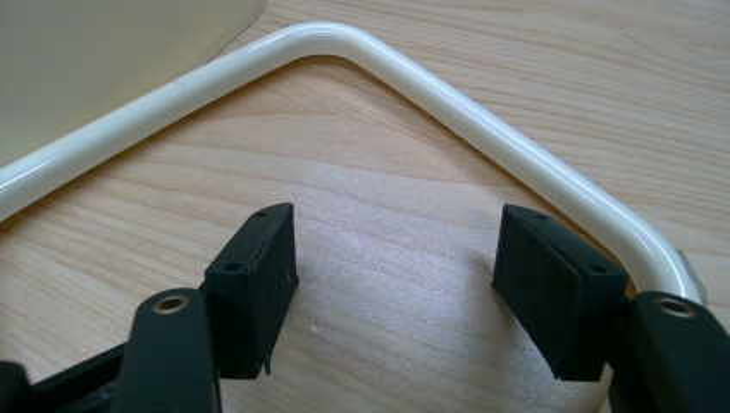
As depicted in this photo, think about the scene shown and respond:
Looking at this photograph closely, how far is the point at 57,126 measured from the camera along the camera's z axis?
0.380ft

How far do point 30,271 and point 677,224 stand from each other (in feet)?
0.649

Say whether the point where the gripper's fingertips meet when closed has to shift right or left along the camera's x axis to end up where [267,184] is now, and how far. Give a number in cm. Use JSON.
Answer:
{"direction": "left", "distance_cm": 4.1}

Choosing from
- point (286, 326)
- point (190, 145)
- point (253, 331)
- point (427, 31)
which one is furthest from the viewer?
point (427, 31)

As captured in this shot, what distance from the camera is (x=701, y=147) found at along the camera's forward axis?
13.3cm

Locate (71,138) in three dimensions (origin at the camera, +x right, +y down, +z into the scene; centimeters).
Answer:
(-9.5, -2.2, 12.1)

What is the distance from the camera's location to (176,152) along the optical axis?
0.132m

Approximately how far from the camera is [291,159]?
0.130m

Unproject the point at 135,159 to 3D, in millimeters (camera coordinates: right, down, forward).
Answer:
(-80, -17, 130)

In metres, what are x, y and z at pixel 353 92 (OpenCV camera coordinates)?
(-0.004, -0.045, 0.147)

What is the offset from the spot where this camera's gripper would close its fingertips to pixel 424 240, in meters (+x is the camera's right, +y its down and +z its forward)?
(0.010, 0.004, 0.002)

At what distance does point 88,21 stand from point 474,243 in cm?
13.2

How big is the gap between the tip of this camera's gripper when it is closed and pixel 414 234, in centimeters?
0.8

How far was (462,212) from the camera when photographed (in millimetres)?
120

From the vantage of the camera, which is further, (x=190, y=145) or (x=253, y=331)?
(x=190, y=145)

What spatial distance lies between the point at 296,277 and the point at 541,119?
0.348ft

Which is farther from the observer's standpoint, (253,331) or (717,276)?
(717,276)

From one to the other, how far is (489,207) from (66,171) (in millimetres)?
138

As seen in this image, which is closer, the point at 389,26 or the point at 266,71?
the point at 266,71

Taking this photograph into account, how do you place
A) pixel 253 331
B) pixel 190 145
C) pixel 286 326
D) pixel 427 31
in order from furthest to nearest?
pixel 427 31 → pixel 190 145 → pixel 286 326 → pixel 253 331

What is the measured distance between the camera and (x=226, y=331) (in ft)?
0.218

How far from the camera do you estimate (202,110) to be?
5.60 inches

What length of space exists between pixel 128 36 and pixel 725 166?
207mm

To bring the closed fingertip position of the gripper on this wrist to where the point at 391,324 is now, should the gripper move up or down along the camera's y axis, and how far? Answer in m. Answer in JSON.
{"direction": "down", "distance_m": 0.025}

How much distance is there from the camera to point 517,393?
0.093m

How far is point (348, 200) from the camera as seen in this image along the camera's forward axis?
122mm

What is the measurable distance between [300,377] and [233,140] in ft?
0.276
